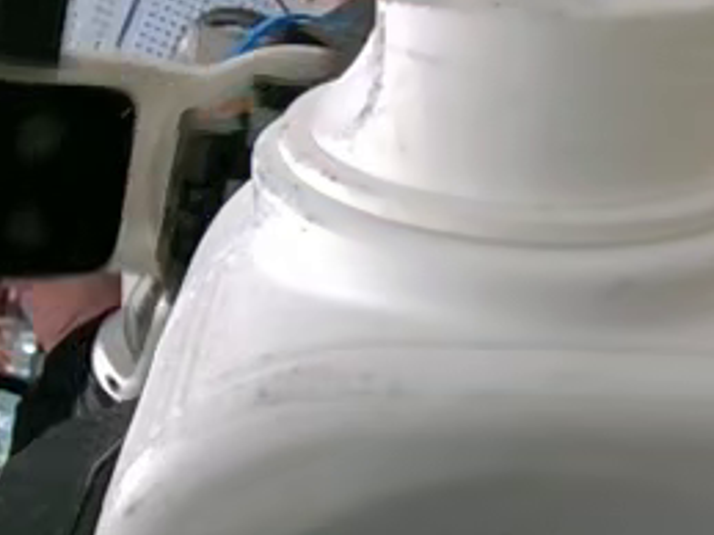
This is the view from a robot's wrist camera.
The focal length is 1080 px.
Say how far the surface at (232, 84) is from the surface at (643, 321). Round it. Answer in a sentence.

A string stretched from the surface at (232, 84) to the surface at (643, 321) would measure 18 cm.

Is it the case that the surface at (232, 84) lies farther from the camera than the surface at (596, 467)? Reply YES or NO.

YES

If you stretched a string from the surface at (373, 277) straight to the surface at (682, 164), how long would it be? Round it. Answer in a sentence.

The segment joining the surface at (373, 277) and the surface at (682, 164) has a length of 2 cm.

